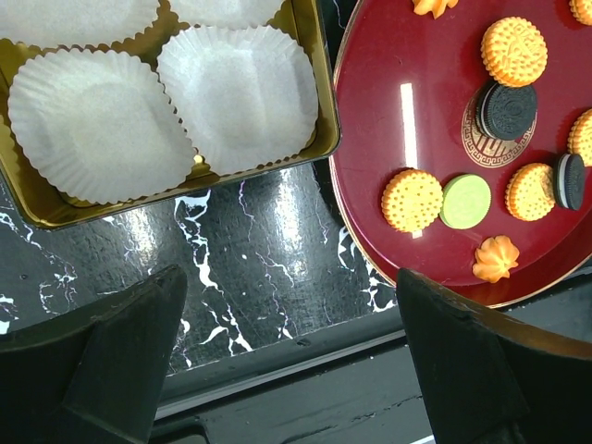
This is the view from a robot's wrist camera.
What's the along-axis gap between the gripper tips and the red plate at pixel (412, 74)?
16.4 centimetres

What distance separates the gold tin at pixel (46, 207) from the camera?
19.1 centimetres

Measure how far the paper cup at pixel (95, 122) is from the gripper's fingertips.
15.3 centimetres

Sideways, where's the red plate compared to the fingertips?
8.2 centimetres to the right

L/R offset to the gold tin from the tips?
13.3 centimetres to the left

